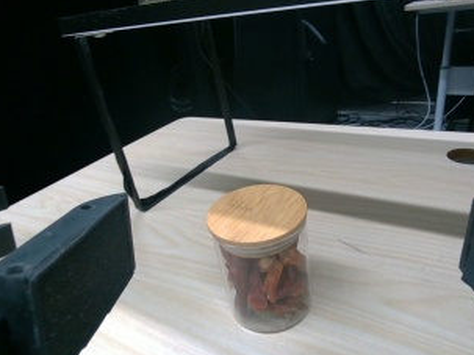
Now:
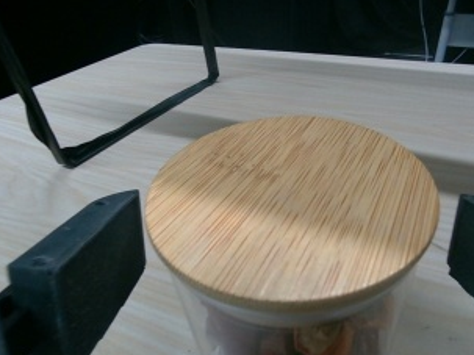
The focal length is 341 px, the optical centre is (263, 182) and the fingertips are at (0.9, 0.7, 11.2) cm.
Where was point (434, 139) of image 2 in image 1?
[373, 187]
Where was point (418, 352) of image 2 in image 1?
[333, 296]
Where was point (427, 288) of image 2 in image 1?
[345, 269]
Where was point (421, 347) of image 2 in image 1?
[335, 294]
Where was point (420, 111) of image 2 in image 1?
[370, 167]
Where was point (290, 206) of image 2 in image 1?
[255, 218]
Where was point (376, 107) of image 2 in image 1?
[342, 165]
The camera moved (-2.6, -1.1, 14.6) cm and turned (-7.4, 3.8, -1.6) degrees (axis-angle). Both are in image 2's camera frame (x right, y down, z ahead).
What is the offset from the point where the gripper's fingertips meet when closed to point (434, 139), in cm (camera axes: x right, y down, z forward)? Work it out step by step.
Same point in image 1: (373, 187)
Lens distortion: small
Corrected for the turn = (373, 187) rotated by (7.4, -3.8, 1.6) degrees = (349, 146)
Shift in x = 349 - 434 = -85 px
Pixels from centre = 349 - 263 = 86 px
Depth = (focal length * move right - pixels from centre * move ahead) / shift = (341 * (-2.6) - 86 * 14.6) / (-85) = (-886.6 - 1255.6) / (-85) = -2142.2 / (-85) = 25.2 cm
Right of the camera = (x - centre x) * depth / focal length = (434 - 263) * 25.2 / 341 = 12.6 cm
Down from the camera = (y - centre y) * depth / focal length = (139 - 182) * 25.2 / 341 = -3.2 cm
From the fingertips = (right, down, depth) - fingertips = (12.6, -3.2, 25.2) - (0.9, 0.7, 11.2) = (11.7, -3.9, 14.0) cm
Between the fingers? no
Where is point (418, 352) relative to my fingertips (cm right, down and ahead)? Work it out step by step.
Same point in image 1: (333, 296)
Lens distortion: small
Corrected for the turn = (333, 296) rotated by (7.4, -3.8, 1.6) degrees = (305, 249)
Shift in x = 305 - 418 = -113 px
Pixels from centre = 305 - 263 = 42 px
Depth = (focal length * move right - pixels from centre * move ahead) / shift = (341 * (-2.6) - 42 * 14.6) / (-113) = (-886.6 - 613.2) / (-113) = -1499.8 / (-113) = 13.3 cm
Right of the camera = (x - centre x) * depth / focal length = (418 - 263) * 13.3 / 341 = 6.0 cm
Down from the camera = (y - centre y) * depth / focal length = (352 - 182) * 13.3 / 341 = 6.6 cm
From the fingertips = (right, down, depth) - fingertips = (6.0, 6.6, 13.3) - (0.9, 0.7, 11.2) = (5.1, 5.9, 2.1) cm
Between the fingers? no
